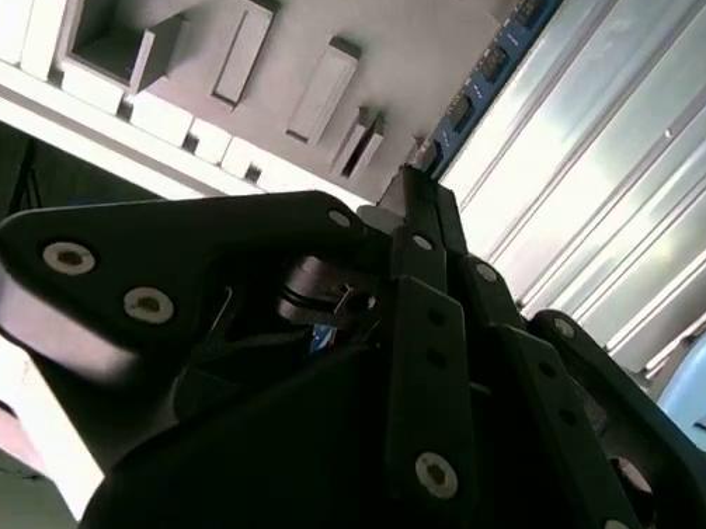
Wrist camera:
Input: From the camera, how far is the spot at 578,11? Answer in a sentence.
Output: The spot at 578,11 lies at roughly 27.3 cm from the camera.
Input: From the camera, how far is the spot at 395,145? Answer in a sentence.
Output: Measured from the camera, the spot at 395,145 is 31.4 cm away.
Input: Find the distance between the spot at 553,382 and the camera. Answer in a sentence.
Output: The spot at 553,382 appears at a camera distance of 9.3 cm.
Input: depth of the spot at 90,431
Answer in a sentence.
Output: The distance between the lens and the spot at 90,431 is 6.9 cm.
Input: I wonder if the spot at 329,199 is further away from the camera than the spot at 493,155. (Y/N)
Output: N.
